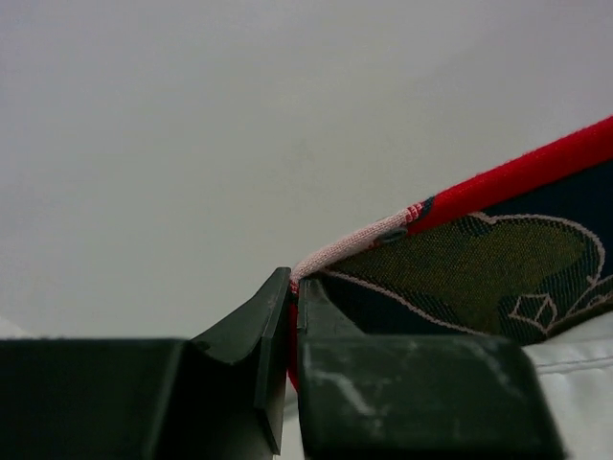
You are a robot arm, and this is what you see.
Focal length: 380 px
Q: What's the distance from my viewpoint to the point at [346, 57]?
A: 0.24 m
B: 0.42 m
A: B
Q: How far back from the lens is the point at [218, 175]?
A: 0.22 m
B: 0.47 m
A: B
Q: The point at [215, 333] vs the point at [351, 385], which is nearer the lens?
A: the point at [351, 385]
B: the point at [215, 333]
A: A
Q: Q: distance between the point at [353, 66] and the point at [68, 162]?
A: 0.23 m
B: 0.16 m
C: 0.34 m
A: C
Q: how far between the point at [351, 385] and the point at [215, 333]
A: 0.06 m
B: 0.04 m
A: A
Q: I want to know how far the point at [68, 162] is from the camera.
A: 0.81 m
B: 1.58 m
C: 0.22 m
D: 0.42 m
A: D
Q: I'd like the distance from the camera to the point at [413, 37].
A: 0.29 m
B: 0.42 m
A: B
Q: What depth does the camera see the point at [353, 66] at?
A: 0.22 m
B: 0.11 m
C: 0.43 m
A: C
